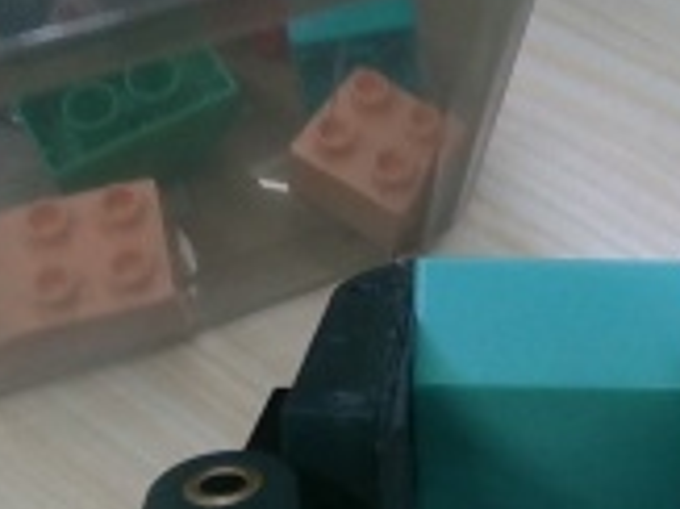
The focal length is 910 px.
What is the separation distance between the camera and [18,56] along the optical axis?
0.355 feet

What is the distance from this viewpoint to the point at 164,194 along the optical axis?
0.540 feet

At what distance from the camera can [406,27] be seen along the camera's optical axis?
0.146m

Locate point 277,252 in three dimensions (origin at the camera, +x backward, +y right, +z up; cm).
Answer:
(-20.4, -1.3, 0.0)

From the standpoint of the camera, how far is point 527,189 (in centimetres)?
24.3

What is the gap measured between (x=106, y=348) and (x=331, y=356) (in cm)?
14.4

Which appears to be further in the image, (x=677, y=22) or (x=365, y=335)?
(x=677, y=22)

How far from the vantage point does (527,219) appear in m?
0.239

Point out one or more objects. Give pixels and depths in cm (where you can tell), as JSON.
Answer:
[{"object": "green brick", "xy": [118, 114], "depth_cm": 14.0}, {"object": "teal brick", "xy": [561, 398], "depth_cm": 8.5}, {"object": "clear smoky bin", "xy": [118, 27]}]

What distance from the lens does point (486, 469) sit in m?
0.089

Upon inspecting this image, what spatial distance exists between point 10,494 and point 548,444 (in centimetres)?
16.3

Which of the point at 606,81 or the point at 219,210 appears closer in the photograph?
the point at 219,210

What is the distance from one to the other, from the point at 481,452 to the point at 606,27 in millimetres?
210

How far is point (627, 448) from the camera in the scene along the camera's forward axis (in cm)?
8.5

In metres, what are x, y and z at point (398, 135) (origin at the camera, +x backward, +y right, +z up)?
(-0.177, 0.012, 0.023)

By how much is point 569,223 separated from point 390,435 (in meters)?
0.175

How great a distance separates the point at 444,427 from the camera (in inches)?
3.48

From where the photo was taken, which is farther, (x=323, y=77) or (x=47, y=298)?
(x=47, y=298)
